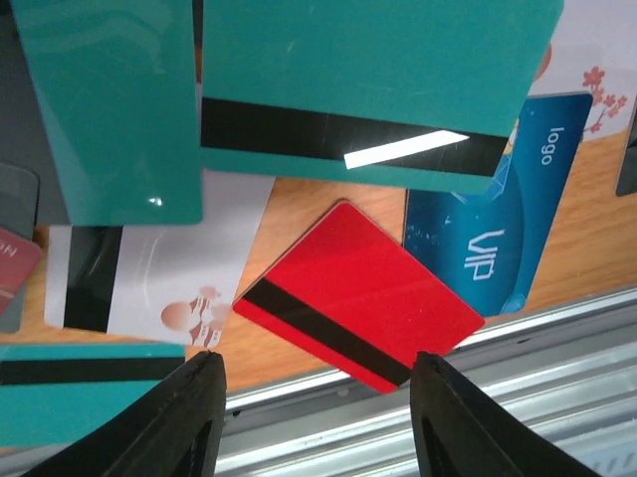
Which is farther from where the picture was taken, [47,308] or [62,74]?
[47,308]

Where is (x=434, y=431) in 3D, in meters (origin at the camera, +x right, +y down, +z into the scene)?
(0.025, 0.042, 0.082)

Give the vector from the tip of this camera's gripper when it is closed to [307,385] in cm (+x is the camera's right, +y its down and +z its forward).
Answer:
(-0.4, 3.6, 8.5)

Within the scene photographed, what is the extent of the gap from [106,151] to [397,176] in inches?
3.05

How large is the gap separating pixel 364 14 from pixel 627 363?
208 mm

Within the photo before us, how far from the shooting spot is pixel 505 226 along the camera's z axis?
0.130 meters

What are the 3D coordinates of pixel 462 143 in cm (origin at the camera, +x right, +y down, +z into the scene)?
(4.2, -2.6, 11.1)

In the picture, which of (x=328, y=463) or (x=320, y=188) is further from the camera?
(x=328, y=463)

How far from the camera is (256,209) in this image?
11.2 centimetres

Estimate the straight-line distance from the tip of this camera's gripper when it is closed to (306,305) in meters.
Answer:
0.040

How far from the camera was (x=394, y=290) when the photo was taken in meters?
0.137

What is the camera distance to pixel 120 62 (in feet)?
0.282

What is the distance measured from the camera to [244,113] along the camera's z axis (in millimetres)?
96

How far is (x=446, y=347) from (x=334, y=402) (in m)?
0.059

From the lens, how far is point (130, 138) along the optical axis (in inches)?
3.74

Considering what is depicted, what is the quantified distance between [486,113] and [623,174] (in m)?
0.060

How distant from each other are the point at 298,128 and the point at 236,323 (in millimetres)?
70

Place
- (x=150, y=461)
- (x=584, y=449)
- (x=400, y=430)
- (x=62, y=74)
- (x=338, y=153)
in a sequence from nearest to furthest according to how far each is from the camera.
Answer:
1. (x=150, y=461)
2. (x=62, y=74)
3. (x=338, y=153)
4. (x=400, y=430)
5. (x=584, y=449)

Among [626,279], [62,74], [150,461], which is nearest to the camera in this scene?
[150,461]

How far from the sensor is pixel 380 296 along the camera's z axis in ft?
0.452

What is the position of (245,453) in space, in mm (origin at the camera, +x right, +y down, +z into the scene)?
(-31, 98, 174)

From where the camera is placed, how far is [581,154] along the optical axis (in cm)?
12.1

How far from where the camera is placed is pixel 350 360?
0.153m

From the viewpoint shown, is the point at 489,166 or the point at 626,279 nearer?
the point at 489,166

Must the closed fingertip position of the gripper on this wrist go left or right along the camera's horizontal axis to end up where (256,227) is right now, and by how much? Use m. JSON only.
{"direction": "left", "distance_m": 0.018}

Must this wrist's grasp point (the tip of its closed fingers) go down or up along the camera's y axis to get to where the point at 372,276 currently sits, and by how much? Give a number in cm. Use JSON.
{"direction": "up", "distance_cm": 2.0}
